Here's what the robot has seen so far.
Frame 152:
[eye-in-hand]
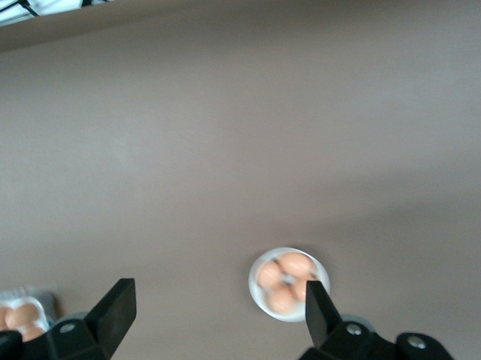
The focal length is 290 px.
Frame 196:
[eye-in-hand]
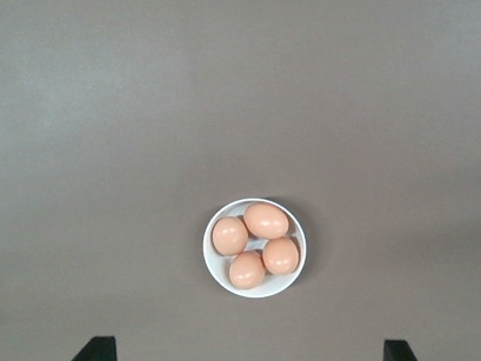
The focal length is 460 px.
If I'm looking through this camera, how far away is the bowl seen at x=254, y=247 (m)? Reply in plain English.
The range from the camera to the bowl seen at x=254, y=247 is 0.554 metres.

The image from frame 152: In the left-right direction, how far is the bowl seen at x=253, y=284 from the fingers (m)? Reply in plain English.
Measured left/right from the fingertips, the bowl seen at x=253, y=284 sits 0.032 metres to the right.

